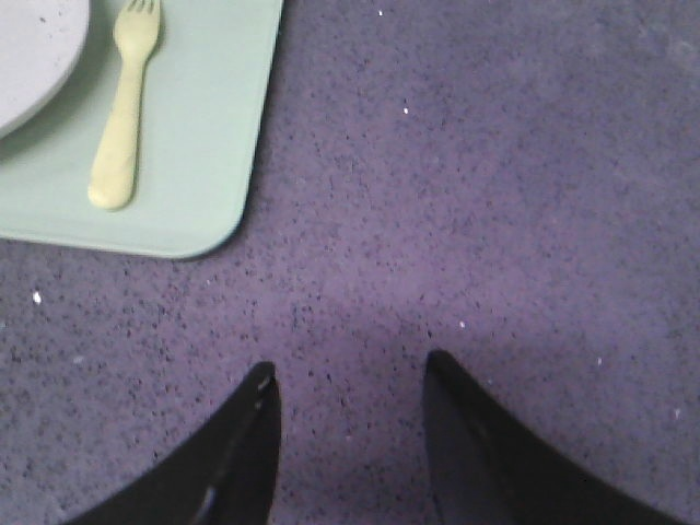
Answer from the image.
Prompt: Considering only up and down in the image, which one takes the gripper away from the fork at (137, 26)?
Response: Down.

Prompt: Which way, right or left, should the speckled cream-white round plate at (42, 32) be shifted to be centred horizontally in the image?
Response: Right.

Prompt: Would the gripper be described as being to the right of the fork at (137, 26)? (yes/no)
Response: Yes.

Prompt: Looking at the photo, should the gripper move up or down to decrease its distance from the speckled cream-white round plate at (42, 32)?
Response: Up.

